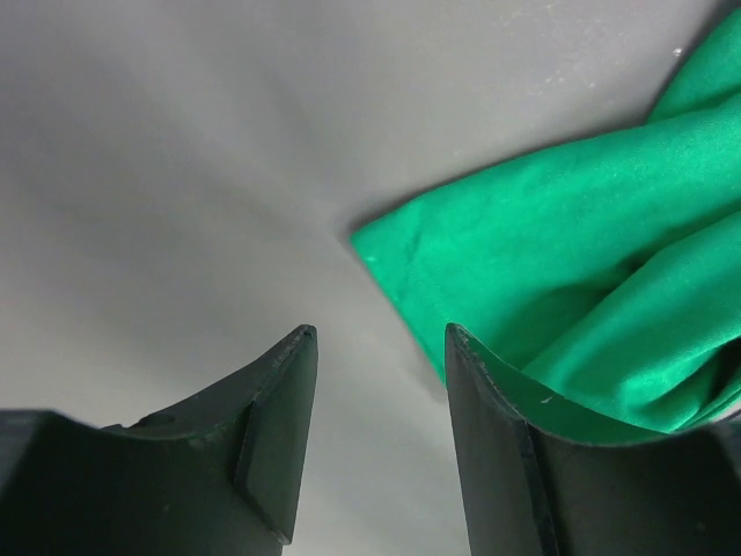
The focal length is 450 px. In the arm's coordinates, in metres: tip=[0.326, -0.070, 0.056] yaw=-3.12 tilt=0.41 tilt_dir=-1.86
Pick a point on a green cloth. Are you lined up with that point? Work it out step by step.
Green cloth: pixel (585, 257)
Where the gripper would land: (366, 277)
Offset right in the picture ≈ 0.089 m
Offset up in the picture ≈ 0.007 m
Picture right, in the arm's axes = (cos(yaw), sin(yaw)) = (cos(-3.12), sin(-3.12)) = (-1.000, -0.022)
Picture up, in the arm's axes = (-sin(yaw), cos(yaw)) = (0.022, -1.000)
Move = offset right × picture right + offset up × picture up = 0.089 × (-1.000, -0.022) + 0.007 × (0.022, -1.000) = (-0.089, -0.009) m
New position = tip + move = (0.326, -0.070) + (-0.089, -0.009) = (0.237, -0.079) m
Length of the move = √((-0.089)² + (-0.009)²) = 0.089 m
Lined up (within 0.02 m)? 0.089 ≥ 0.02, so no
